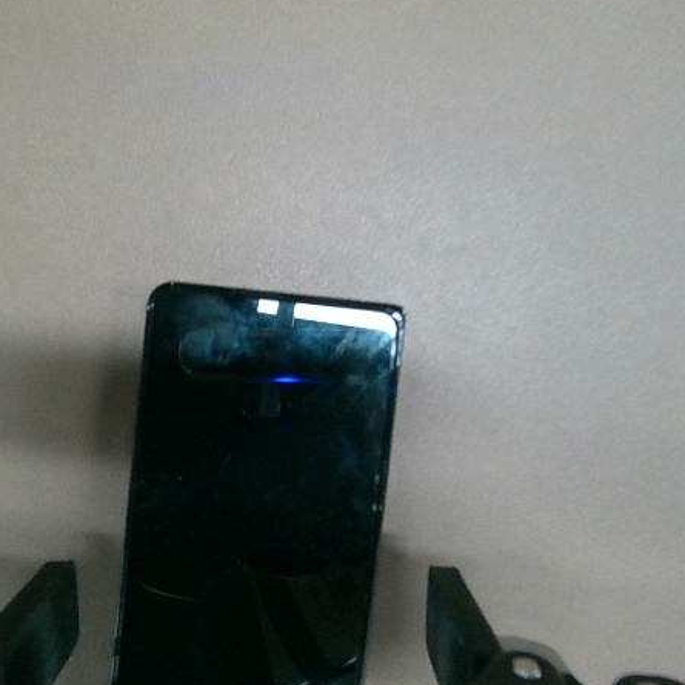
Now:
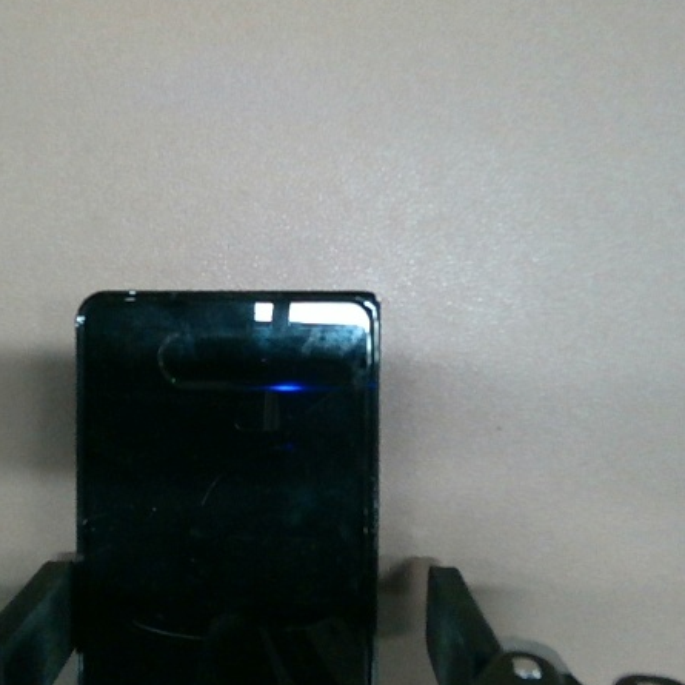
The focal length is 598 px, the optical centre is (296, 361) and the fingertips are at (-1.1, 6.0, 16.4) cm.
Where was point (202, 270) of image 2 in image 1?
[256, 271]
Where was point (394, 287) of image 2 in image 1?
[418, 302]
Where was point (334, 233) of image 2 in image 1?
[371, 251]
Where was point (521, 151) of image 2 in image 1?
[536, 199]
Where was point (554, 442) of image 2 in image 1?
[539, 448]
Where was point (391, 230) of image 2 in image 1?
[420, 254]
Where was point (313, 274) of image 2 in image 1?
[350, 285]
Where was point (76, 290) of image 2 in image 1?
[146, 277]
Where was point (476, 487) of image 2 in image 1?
[469, 479]
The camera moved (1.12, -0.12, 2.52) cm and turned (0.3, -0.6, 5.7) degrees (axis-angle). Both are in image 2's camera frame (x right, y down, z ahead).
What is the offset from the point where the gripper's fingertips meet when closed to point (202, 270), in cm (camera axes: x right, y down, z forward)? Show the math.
Match in image 1: (256, 271)
Lens distortion: small
Corrected for the turn = (256, 271) rotated by (-0.3, 0.6, -5.7) degrees = (254, 278)
Disparity in x = 254 - 202 = 52 px
Pixels from centre = 254 - 296 = -42 px
Depth = (focal length * move right - pixels from centre * move ahead) / disparity = (598 * 1.12 - (-42) * 2.52) / 52 = (669.76 - (-105.84)) / 52 = 775.6 / 52 = 14.9 cm
Right of the camera = (x - centre x) * depth / focal length = (202 - 296) * 14.9 / 598 = -2.3 cm
Down from the camera = (y - centre y) * depth / focal length = (270 - 361) * 14.9 / 598 = -2.3 cm
From the fingertips = (right, down, depth) - fingertips = (-2.3, -2.3, 14.9) - (-1.1, 6.0, 16.4) = (-1.2, -8.3, -1.5) cm
Between the fingers? no
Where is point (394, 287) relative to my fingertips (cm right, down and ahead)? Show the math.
Match in image 1: (418, 302)
Lens distortion: small
Corrected for the turn = (418, 302) rotated by (-0.3, 0.6, -5.7) degrees = (418, 293)
Disparity in x = 418 - 394 = 24 px
Pixels from centre = 418 - 296 = 122 px
Depth = (focal length * move right - pixels from centre * move ahead) / disparity = (598 * 1.12 - 122 * 2.52) / 24 = (669.76 - 307.44) / 24 = 362.32 / 24 = 15.1 cm
Right of the camera = (x - centre x) * depth / focal length = (394 - 296) * 15.1 / 598 = 2.5 cm
Down from the camera = (y - centre y) * depth / focal length = (287 - 361) * 15.1 / 598 = -1.9 cm
From the fingertips = (right, down, depth) - fingertips = (2.5, -1.9, 15.1) - (-1.1, 6.0, 16.4) = (3.6, -7.9, -1.3) cm
Between the fingers? no
